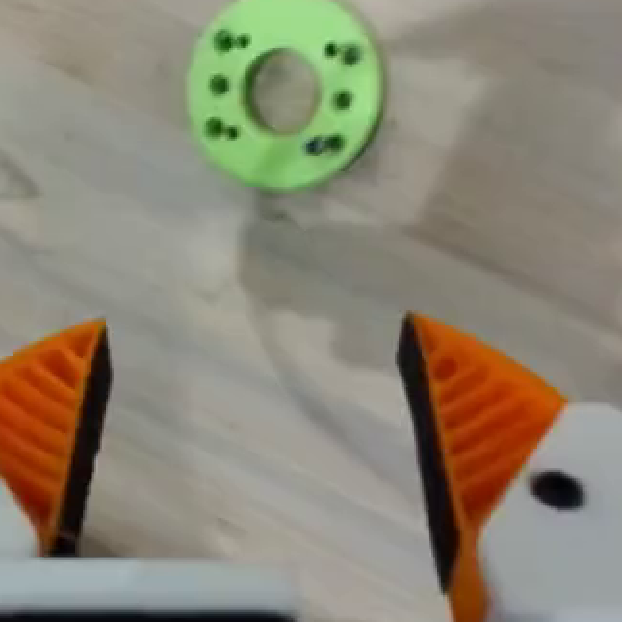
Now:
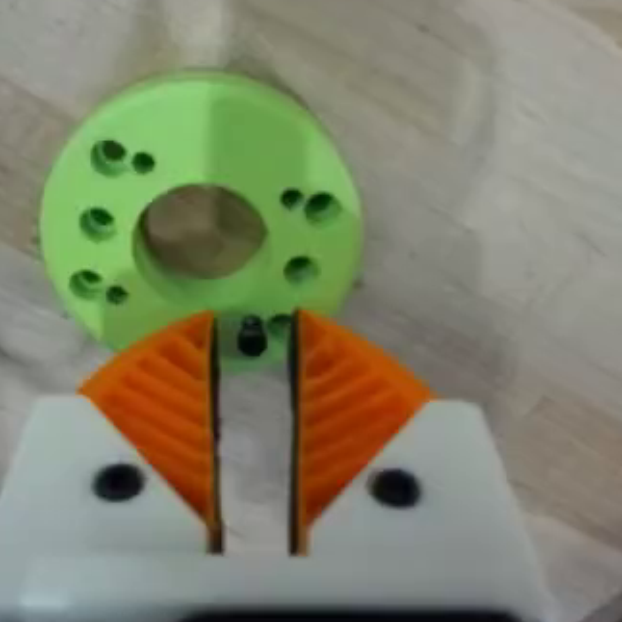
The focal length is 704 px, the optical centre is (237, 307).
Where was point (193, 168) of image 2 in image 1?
[272, 38]
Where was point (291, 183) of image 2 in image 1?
[329, 38]
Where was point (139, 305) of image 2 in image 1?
[247, 138]
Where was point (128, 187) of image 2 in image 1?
[235, 58]
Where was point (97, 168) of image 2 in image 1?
[216, 49]
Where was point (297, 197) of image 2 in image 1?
[335, 48]
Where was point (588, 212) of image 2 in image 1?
[546, 50]
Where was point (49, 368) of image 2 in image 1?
[198, 211]
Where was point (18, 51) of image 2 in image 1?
[176, 1]
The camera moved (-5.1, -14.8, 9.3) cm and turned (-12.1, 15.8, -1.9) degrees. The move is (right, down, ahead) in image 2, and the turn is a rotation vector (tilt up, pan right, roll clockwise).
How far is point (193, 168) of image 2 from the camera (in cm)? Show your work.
Match in image 1: (272, 38)
Lens distortion: small
With the camera's turn undone = (272, 38) rotated by (12.1, -15.8, 1.9) degrees = (80, -163)
Disparity in y = -163 − 168 = -331 px
Pixels from centre = -163 − 307 = -470 px
Depth = (focal length × move down − pixels from centre × move ahead) / disparity = (704 × (-14.8) − (-470) × 9.3) / (-331) = (-10419.2 − (-4371)) / (-331) = -6048.2 / (-331) = 18.3 cm
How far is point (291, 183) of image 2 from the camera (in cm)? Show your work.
Match in image 1: (329, 38)
Lens distortion: small
With the camera's turn undone = (329, 38) rotated by (12.1, -15.8, 1.9) degrees = (145, -151)
Disparity in y = -151 − 183 = -334 px
Pixels from centre = -151 − 307 = -458 px
Depth = (focal length × move down − pixels from centre × move ahead) / disparity = (704 × (-14.8) − (-458) × 9.3) / (-334) = (-10419.2 − (-4259.4)) / (-334) = -6159.8 / (-334) = 18.4 cm
